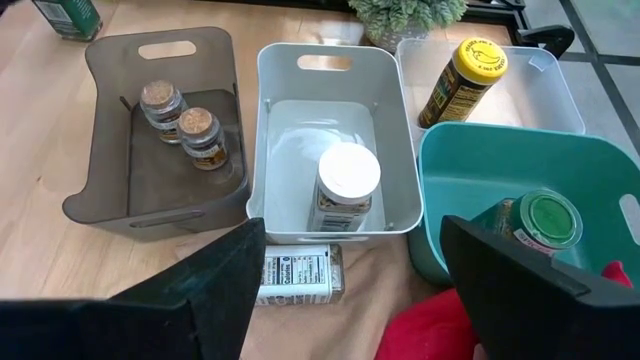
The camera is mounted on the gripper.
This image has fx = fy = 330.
**Question:** Not the length, the width: how wide is the yellow-lidded jar @ x=474, y=70? Answer in a sentence.
**Answer:** It's about 4.6 centimeters across.

**Question:** What is the longest dimension of the yellow-lidded jar @ x=474, y=70? Tell me briefly.
**Answer:** 11.0 centimeters end to end.

**Question:** What's the depth of the yellow-lidded jar @ x=474, y=70 in this frame? Answer in a sentence.
**Answer:** Its depth is about 29.4 centimeters.

